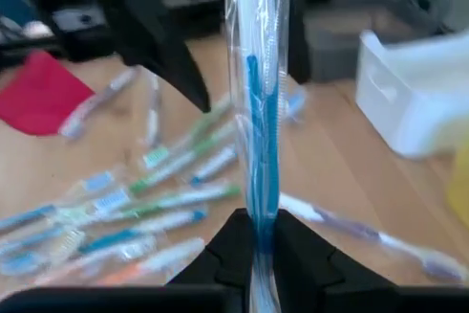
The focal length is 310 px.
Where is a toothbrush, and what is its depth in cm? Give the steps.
Position in the image: (172, 220)
Edge pixels: (81, 246), (205, 211)
Size in the image = sqrt((205 - 81)**2 + (246 - 211)**2) = 129 px
True size ~ 11.8 cm
Depth = focal length * true size / size in the image = 310 * 11.8 / 129 = 28.4 cm
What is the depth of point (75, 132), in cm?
39.9
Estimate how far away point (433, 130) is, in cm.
29.8
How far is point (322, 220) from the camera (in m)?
0.280
